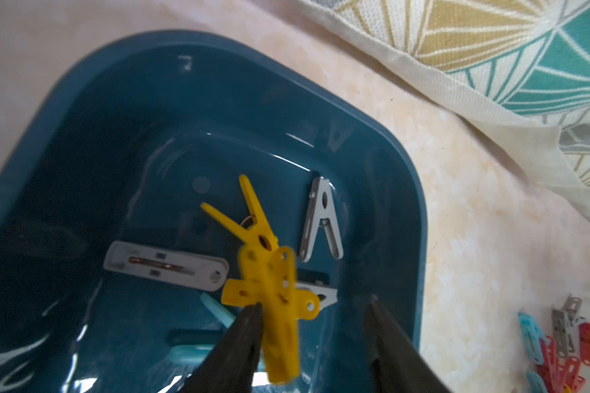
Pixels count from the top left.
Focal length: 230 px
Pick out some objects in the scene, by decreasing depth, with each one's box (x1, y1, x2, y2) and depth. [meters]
1. red clothespin: [561, 356, 581, 388], 0.319 m
2. gray clothespin: [552, 295, 582, 358], 0.315 m
3. red clothespin: [536, 336, 563, 393], 0.279 m
4. teal clothespin: [518, 313, 549, 365], 0.276 m
5. gray clothespin: [299, 177, 343, 262], 0.158 m
6. gray clothespin: [295, 281, 338, 312], 0.152 m
7. teal clothespin: [168, 292, 265, 372], 0.119 m

